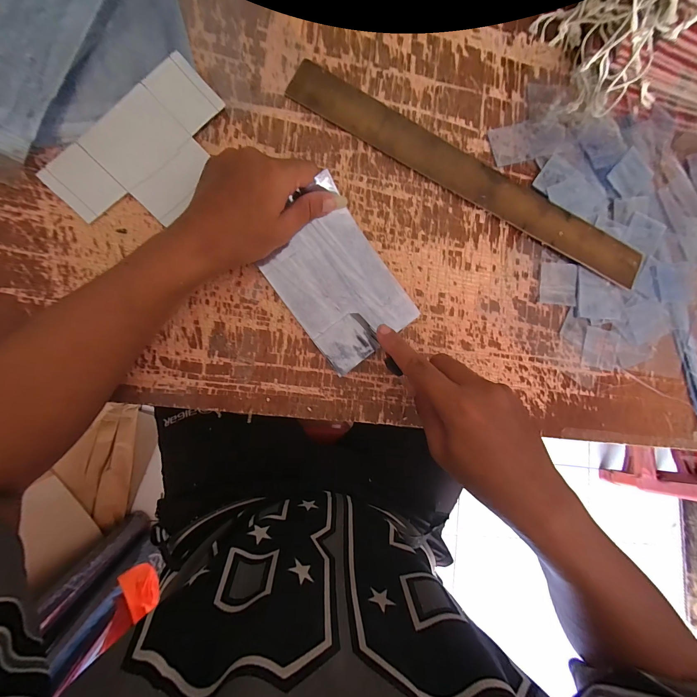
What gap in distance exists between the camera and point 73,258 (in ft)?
0.912

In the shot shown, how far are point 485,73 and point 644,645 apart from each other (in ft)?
1.897

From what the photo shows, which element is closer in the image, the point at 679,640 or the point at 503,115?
the point at 679,640

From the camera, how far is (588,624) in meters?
0.260

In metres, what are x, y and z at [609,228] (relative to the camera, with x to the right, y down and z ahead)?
(0.310, -0.142, 0.367)

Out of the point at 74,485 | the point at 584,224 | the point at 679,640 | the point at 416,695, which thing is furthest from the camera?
the point at 74,485

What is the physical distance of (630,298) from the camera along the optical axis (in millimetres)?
368

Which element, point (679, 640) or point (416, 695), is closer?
point (416, 695)

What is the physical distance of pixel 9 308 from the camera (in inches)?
10.58

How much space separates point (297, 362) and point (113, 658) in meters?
0.233

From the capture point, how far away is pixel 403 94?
34.3cm

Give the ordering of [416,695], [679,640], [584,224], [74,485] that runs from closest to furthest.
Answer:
[416,695], [679,640], [584,224], [74,485]

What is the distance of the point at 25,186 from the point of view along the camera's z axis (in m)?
0.274

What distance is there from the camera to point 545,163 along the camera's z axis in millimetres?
363

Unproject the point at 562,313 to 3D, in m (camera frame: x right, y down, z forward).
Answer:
(0.249, -0.040, 0.360)

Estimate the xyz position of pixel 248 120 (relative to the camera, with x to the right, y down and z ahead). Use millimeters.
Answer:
(-100, -229, 312)

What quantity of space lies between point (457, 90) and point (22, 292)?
484mm

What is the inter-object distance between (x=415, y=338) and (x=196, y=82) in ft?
1.061

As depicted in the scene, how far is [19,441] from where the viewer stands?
0.221 metres

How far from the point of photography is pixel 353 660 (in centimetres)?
21.0

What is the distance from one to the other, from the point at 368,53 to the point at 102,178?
303 mm

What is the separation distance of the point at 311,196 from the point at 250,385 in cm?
18.5

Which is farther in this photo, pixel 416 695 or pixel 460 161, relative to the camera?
pixel 460 161
